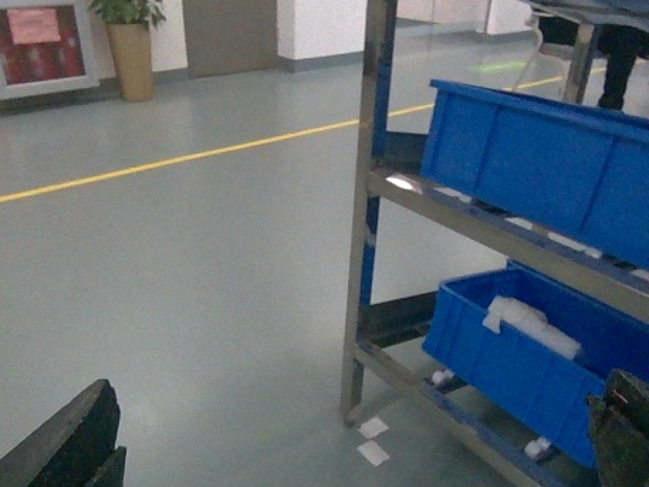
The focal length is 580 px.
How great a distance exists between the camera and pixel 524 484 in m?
0.98

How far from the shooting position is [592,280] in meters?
0.78

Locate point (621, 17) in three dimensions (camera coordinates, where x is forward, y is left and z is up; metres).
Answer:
(1.147, -0.575, 0.438)

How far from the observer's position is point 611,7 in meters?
1.08

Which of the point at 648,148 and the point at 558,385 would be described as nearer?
the point at 648,148

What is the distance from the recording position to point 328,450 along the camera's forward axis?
134.1 cm

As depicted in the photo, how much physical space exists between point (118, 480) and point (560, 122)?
2.830 ft

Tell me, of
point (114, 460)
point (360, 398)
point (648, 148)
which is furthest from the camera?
point (360, 398)

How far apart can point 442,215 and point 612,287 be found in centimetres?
29.2

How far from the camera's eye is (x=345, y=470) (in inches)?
50.82

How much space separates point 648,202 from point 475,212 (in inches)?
9.83

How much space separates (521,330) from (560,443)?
21.4 cm

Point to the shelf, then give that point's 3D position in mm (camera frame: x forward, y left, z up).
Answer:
(369, 188), at (1089, -85, 103)

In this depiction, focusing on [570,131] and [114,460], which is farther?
[570,131]

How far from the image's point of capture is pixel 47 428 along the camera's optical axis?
82 millimetres

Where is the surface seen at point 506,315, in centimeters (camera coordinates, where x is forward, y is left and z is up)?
(109.4, -34.5, -13.9)

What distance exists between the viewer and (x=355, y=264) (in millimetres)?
1188

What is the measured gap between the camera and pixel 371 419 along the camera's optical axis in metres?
1.44
